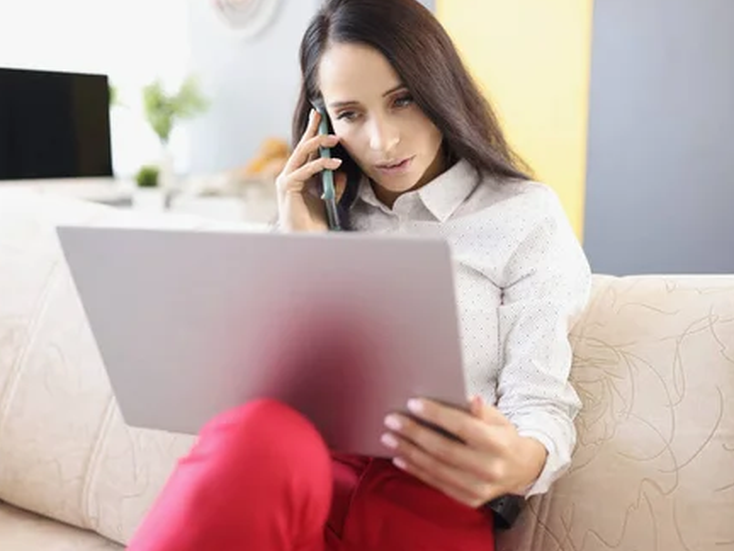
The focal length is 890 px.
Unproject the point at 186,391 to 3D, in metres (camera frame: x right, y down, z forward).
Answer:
(-0.18, 0.12, 0.89)

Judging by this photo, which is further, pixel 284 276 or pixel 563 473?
pixel 563 473

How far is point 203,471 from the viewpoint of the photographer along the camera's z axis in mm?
728

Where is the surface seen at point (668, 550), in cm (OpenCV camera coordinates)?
(31, 28, 92)

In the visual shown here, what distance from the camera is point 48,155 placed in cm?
309

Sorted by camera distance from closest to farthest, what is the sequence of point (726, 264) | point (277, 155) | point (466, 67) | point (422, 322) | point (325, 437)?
point (422, 322) → point (325, 437) → point (466, 67) → point (726, 264) → point (277, 155)

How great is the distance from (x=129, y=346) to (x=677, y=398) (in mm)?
589

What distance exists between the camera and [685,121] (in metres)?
2.78

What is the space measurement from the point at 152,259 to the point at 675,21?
7.87ft

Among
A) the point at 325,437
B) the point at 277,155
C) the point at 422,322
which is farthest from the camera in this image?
the point at 277,155

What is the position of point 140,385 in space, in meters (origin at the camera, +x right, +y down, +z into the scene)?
(-0.24, 0.11, 0.91)

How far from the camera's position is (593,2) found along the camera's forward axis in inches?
115

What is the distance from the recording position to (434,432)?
0.81 meters

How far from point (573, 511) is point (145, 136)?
3.45 meters

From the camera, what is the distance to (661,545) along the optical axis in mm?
921

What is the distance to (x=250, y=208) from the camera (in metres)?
3.33

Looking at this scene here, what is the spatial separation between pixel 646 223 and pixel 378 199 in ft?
6.10

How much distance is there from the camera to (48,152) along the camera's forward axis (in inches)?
122

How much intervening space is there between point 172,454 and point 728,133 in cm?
211

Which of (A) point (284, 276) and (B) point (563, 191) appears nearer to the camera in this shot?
(A) point (284, 276)

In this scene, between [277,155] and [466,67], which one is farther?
[277,155]

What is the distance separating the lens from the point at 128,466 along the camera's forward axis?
124cm

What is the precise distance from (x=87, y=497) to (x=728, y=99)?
7.29 ft
